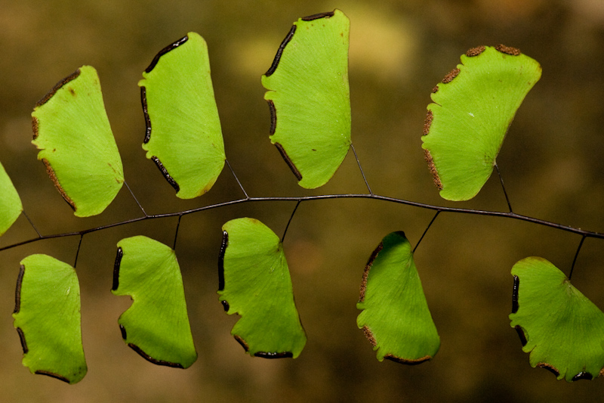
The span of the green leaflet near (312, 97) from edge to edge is 0.9 cm.
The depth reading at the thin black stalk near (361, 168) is 6.5 cm.
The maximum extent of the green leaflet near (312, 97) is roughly 1.8 cm.
